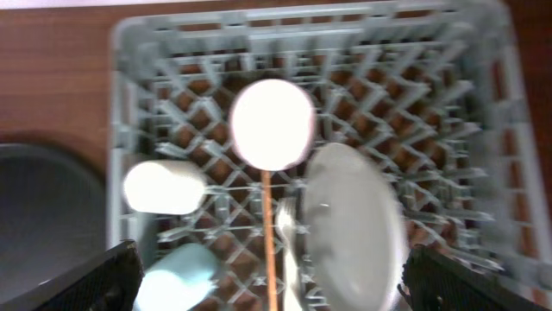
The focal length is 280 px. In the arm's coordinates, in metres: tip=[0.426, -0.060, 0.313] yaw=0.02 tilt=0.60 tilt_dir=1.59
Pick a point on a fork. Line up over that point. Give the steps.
Fork: pixel (286, 228)
Spot straight below the gripper: (273, 215)
Offset right in the picture ≈ 0.018 m
Offset up in the picture ≈ -0.016 m
Picture right, in the arm's axes = (cos(yaw), sin(yaw)) = (cos(0.02), sin(0.02)) = (1.000, 0.020)
Picture up, in the arm's axes = (-sin(yaw), cos(yaw)) = (-0.020, 1.000)
Move = offset right × picture right + offset up × picture up = 0.018 × (1.000, 0.020) + (-0.016) × (-0.020, 1.000) = (0.018, -0.016) m
Goal = tip + move = (0.426, -0.060) + (0.018, -0.016) = (0.444, -0.076) m
Distance to move = √(0.018² + (-0.016)²) = 0.024 m
Lined up before moving (within 0.02 m)? 0.024 ≥ 0.02, so no
